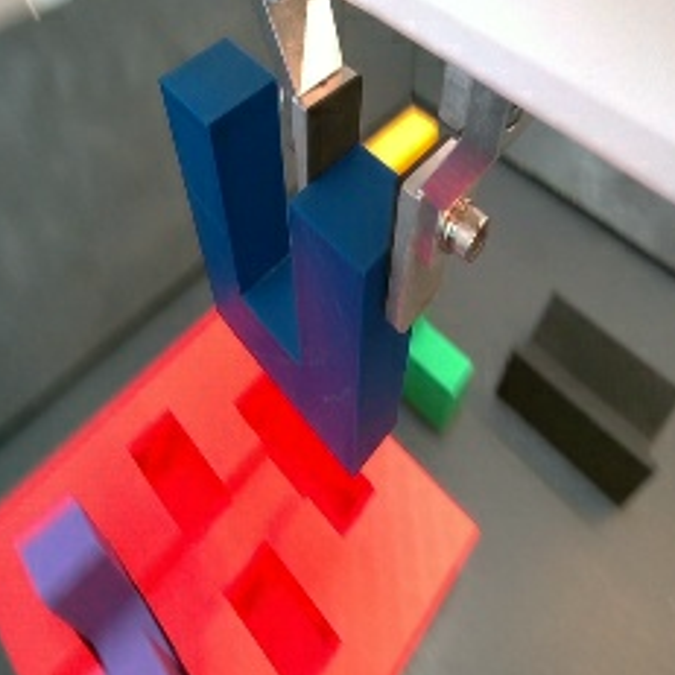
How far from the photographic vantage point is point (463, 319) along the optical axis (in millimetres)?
447

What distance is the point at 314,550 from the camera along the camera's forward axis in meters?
0.282

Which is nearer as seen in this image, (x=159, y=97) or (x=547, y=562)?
(x=547, y=562)

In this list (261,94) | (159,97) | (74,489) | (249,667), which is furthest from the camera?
(159,97)

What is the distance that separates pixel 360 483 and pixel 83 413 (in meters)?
0.243

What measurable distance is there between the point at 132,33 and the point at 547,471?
0.463 meters

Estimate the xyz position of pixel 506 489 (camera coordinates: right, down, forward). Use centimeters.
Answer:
(13.6, 9.2, 36.5)

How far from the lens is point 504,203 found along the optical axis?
53.4 centimetres

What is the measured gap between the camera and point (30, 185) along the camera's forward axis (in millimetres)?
374

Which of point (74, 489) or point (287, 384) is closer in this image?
point (287, 384)

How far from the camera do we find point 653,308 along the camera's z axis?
0.463m

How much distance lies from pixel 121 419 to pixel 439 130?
465 mm

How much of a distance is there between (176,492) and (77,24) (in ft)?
1.016

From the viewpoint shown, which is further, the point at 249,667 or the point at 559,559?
the point at 559,559

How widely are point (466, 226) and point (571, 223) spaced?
1.551ft

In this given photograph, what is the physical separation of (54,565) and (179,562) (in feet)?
0.264

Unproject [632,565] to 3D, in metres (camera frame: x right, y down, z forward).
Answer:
(0.222, 0.129, 0.338)

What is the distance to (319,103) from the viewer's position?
0.136 metres

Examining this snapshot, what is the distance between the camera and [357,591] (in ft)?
0.892

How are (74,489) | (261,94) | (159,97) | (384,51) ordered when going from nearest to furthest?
(261,94) → (74,489) → (159,97) → (384,51)

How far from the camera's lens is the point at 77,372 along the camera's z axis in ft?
1.315

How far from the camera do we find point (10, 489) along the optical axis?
0.351 meters

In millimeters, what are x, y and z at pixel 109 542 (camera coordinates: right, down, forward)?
(-141, 95, 278)
